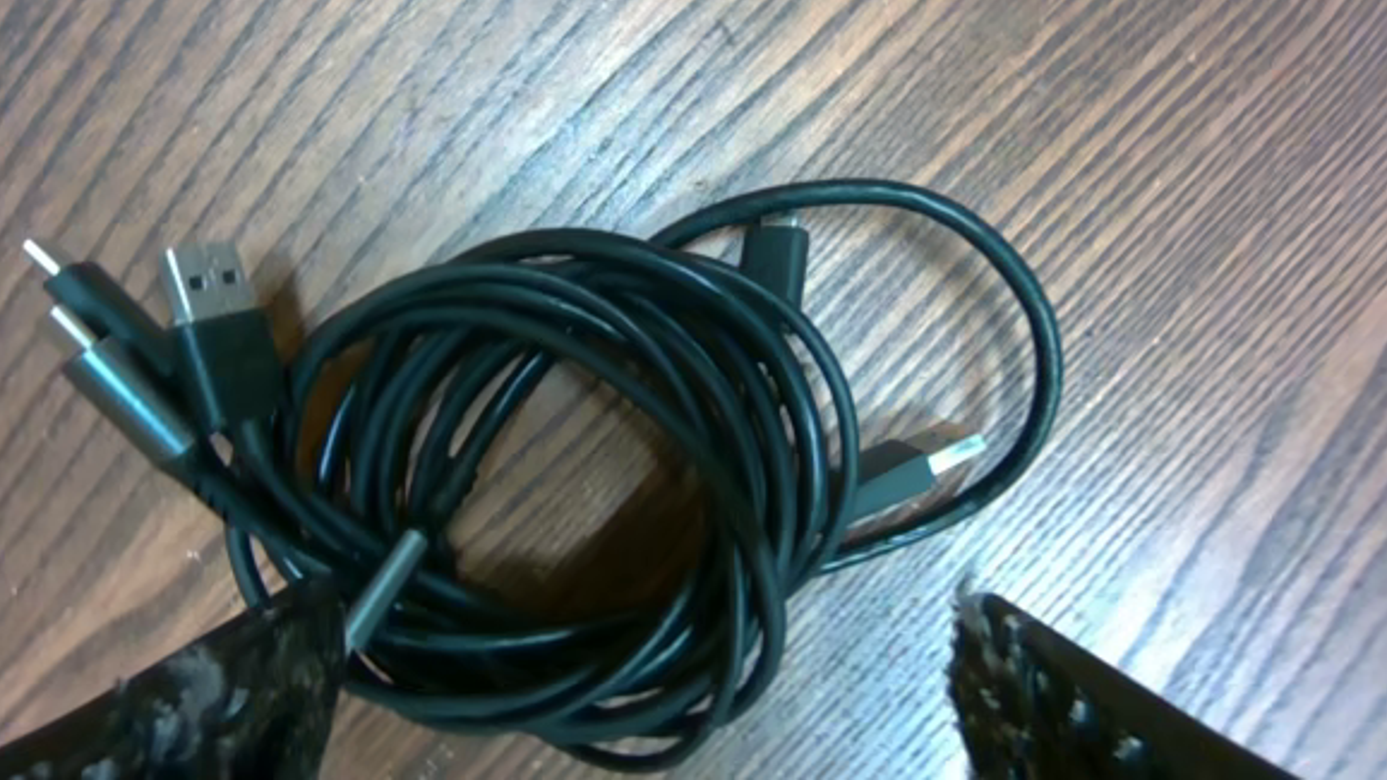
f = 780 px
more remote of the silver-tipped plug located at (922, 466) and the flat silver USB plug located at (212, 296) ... silver-tipped plug
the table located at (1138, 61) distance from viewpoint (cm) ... 16
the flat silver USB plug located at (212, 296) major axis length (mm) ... 32
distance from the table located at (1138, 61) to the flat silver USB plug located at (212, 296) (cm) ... 19
